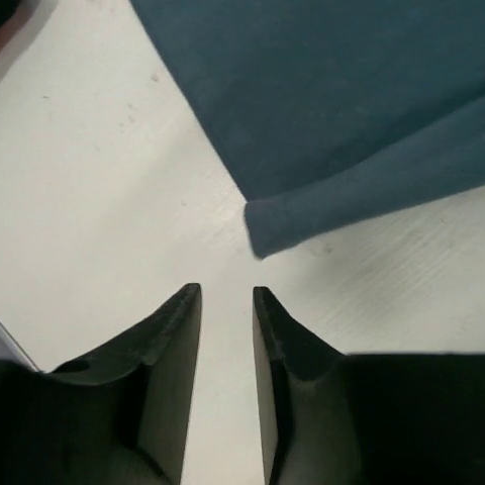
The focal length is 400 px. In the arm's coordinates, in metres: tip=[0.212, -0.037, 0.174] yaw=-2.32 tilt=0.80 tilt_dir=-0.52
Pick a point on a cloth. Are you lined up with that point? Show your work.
Cloth: at (345, 111)
Going straight down, the gripper lands at: (282, 248)
Offset right in the picture ≈ 0.043 m
Offset up in the picture ≈ 0.100 m
Picture right, in the arm's axes = (cos(yaw), sin(yaw)) = (cos(-2.32), sin(-2.32)) = (-0.681, -0.732)
Picture up, in the arm's axes = (-sin(yaw), cos(yaw)) = (0.732, -0.681)
Move = offset right × picture right + offset up × picture up = 0.043 × (-0.681, -0.732) + 0.100 × (0.732, -0.681) = (0.044, -0.100) m
Goal = tip + move = (0.212, -0.037) + (0.044, -0.100) = (0.256, -0.137) m
Distance to move = √(0.044² + (-0.100)²) = 0.109 m
Lined up (within 0.02 m)? 0.109 ≥ 0.02, so no
